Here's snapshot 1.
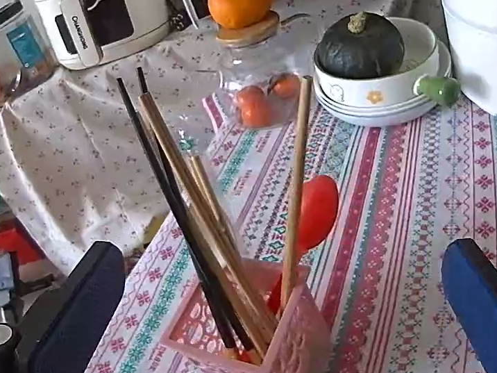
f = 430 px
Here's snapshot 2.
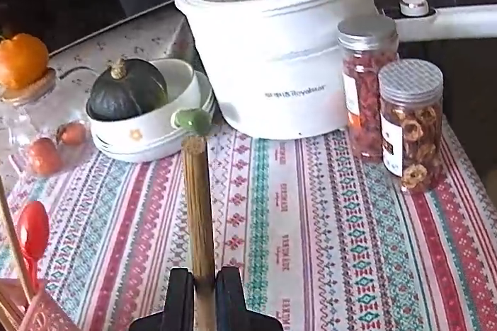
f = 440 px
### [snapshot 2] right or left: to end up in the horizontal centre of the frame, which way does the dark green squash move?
right

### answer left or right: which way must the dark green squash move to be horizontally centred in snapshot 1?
left

